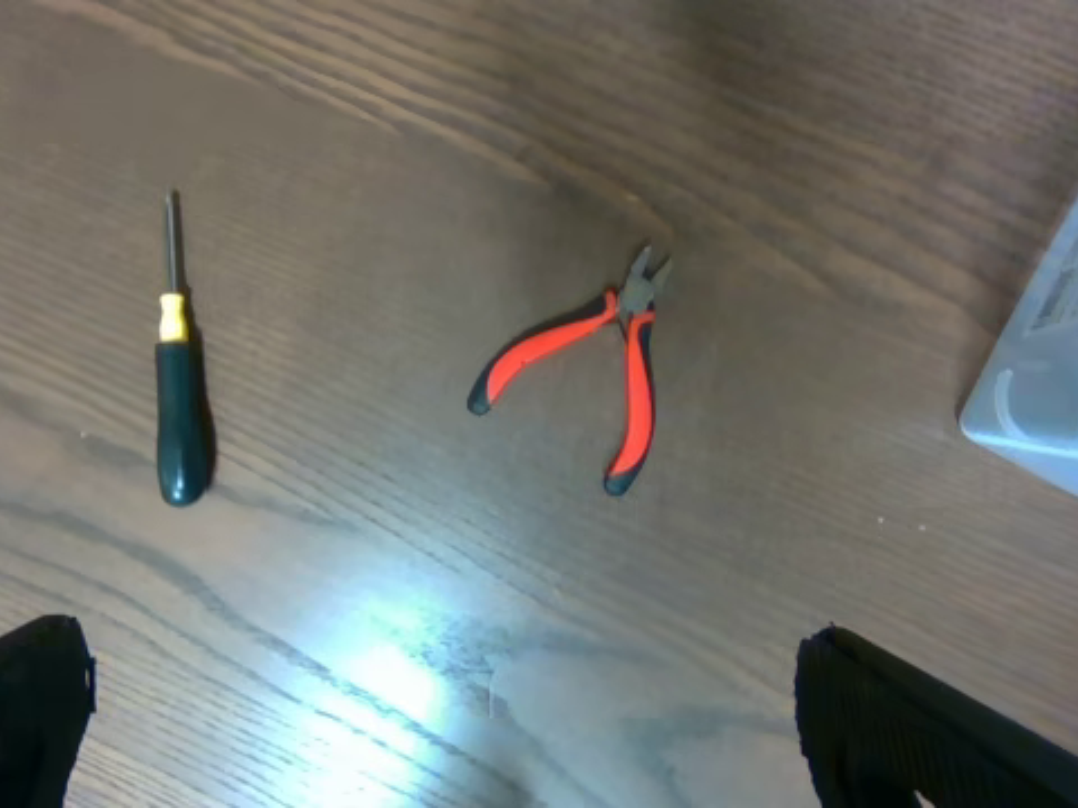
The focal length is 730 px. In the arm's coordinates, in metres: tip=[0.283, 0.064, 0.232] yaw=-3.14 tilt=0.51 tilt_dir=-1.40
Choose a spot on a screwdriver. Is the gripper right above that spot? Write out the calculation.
Screwdriver: at (183, 414)
Going straight down, the gripper lands at: (489, 503)
Error right in the picture ≈ -0.142 m
Error up in the picture ≈ 0.039 m
Picture right, in the arm's axes = (cos(yaw), sin(yaw)) = (cos(-3.14), sin(-3.14)) = (-1.000, -0.002)
Picture up, in the arm's axes = (-sin(yaw), cos(yaw)) = (0.002, -1.000)
Move = error right × picture right + error up × picture up = -0.142 × (-1.000, -0.002) + 0.039 × (0.002, -1.000) = (0.142, -0.039) m
Target = tip + move = (0.283, 0.064) + (0.142, -0.039) = (0.425, 0.025) m
Length of the move = √(0.142² + (-0.039)²) = 0.147 m
Lined up (within 0.02 m)? 0.147 ≥ 0.02, so no
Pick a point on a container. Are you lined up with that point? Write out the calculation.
Container: at (1061, 407)
Going straight down, the gripper lands at: (489, 503)
Error right in the picture ≈ 0.197 m
Error up in the picture ≈ 0.043 m
Picture right, in the arm's axes = (cos(yaw), sin(yaw)) = (cos(-3.14), sin(-3.14)) = (-1.000, -0.002)
Picture up, in the arm's axes = (-sin(yaw), cos(yaw)) = (0.002, -1.000)
Move = error right × picture right + error up × picture up = 0.197 × (-1.000, -0.002) + 0.043 × (0.002, -1.000) = (-0.197, -0.043) m
Target = tip + move = (0.283, 0.064) + (-0.197, -0.043) = (0.086, 0.021) m
Length of the move = √((-0.197)² + (-0.043)²) = 0.202 m
Lined up (within 0.02 m)? 0.202 ≥ 0.02, so no
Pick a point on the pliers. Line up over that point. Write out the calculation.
Pliers: at (623, 306)
Going straight down, the gripper lands at: (489, 503)
Error right in the picture ≈ 0.059 m
Error up in the picture ≈ 0.090 m
Picture right, in the arm's axes = (cos(yaw), sin(yaw)) = (cos(-3.14), sin(-3.14)) = (-1.000, -0.002)
Picture up, in the arm's axes = (-sin(yaw), cos(yaw)) = (0.002, -1.000)
Move = error right × picture right + error up × picture up = 0.059 × (-1.000, -0.002) + 0.090 × (0.002, -1.000) = (-0.059, -0.090) m
Target = tip + move = (0.283, 0.064) + (-0.059, -0.090) = (0.224, -0.026) m
Length of the move = √((-0.059)² + (-0.090)²) = 0.108 m
Lined up before moving (within 0.02 m)? 0.108 ≥ 0.02, so no
